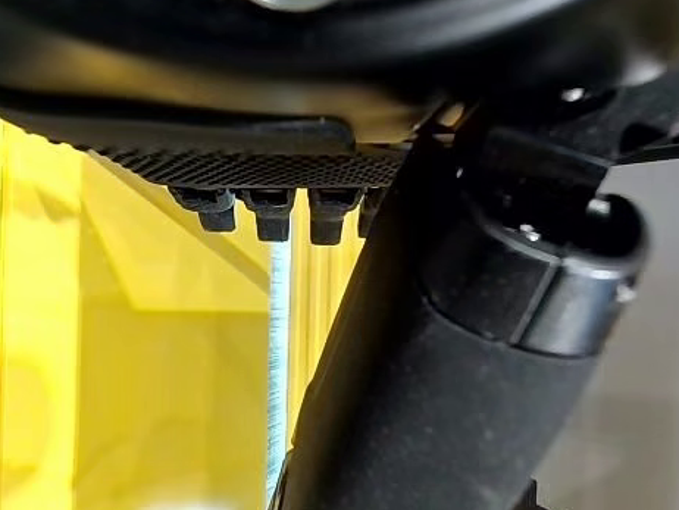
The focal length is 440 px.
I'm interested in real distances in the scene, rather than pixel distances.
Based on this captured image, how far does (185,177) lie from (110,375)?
516 mm

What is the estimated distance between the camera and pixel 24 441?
44.5 cm

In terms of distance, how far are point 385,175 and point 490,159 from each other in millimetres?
28

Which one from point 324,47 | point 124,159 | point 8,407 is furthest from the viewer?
point 8,407

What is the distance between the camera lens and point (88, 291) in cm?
49.5

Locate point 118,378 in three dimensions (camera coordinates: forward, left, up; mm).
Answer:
(518, 266, -148)

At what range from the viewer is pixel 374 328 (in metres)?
0.066

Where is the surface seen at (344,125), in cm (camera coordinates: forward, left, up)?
(6.2, -0.1, 1.8)

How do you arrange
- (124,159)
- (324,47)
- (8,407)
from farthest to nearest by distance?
(8,407), (124,159), (324,47)

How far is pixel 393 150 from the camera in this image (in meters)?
0.072

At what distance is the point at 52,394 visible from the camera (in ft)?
1.535

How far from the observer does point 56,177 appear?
1.549 feet

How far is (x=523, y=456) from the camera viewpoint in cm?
6.4

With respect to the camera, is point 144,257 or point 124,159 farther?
point 144,257

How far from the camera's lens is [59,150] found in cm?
47.4

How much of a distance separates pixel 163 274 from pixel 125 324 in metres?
0.076

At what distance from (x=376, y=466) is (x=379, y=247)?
3.3 cm

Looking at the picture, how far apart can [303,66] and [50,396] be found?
54.8cm

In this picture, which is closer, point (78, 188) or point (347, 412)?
point (347, 412)

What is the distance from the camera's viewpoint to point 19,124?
5.9 cm

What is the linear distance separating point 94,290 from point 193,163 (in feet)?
1.639

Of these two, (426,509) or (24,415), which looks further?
(24,415)

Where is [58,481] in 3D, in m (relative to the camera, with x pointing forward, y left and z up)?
(0.472, 0.313, -0.251)
